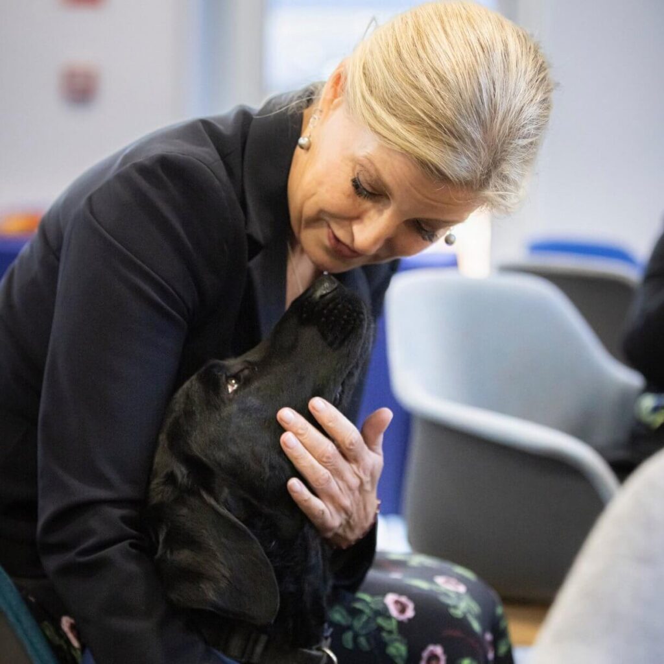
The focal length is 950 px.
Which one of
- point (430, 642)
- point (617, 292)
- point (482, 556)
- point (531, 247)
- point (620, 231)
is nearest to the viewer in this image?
point (430, 642)

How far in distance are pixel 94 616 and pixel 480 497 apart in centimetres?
118

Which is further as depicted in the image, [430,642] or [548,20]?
[548,20]

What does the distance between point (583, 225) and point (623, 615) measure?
421 centimetres

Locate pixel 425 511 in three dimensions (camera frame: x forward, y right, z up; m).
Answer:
(2.15, 0.21, -0.41)

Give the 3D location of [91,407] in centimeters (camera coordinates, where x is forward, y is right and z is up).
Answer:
(104, -26, -8)

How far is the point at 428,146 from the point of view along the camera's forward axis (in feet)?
3.51

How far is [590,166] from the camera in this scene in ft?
14.7

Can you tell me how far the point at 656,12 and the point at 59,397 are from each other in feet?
13.4

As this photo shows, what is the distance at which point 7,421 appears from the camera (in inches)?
46.9

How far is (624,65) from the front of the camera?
4.40 meters

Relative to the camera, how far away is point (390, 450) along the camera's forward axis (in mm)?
2791

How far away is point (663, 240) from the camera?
2.21 m

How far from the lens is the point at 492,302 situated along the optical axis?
93.8 inches

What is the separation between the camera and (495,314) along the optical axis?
7.82 ft

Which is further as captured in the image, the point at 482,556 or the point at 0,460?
the point at 482,556

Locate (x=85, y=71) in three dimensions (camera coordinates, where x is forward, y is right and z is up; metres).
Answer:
(4.44, -1.16, 1.22)

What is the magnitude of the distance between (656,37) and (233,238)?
3.81 meters

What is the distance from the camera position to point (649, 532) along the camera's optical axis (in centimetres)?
50

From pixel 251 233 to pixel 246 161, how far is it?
96mm

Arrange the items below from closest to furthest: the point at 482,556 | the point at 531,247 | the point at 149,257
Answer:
the point at 149,257 → the point at 482,556 → the point at 531,247

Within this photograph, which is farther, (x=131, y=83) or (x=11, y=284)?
(x=131, y=83)

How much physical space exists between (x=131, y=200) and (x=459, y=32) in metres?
0.42
